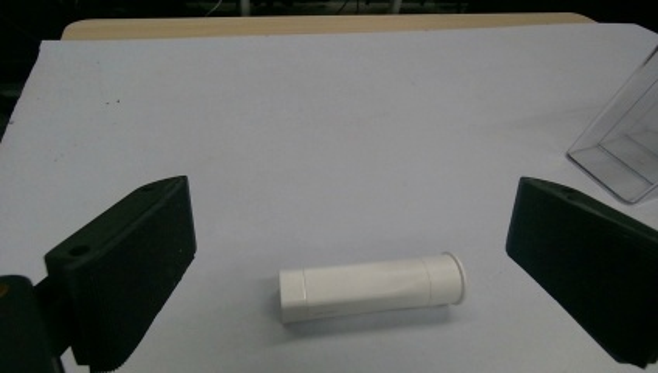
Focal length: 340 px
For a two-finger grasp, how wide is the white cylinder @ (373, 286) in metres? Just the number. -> 0.022
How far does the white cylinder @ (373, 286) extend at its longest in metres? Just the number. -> 0.089
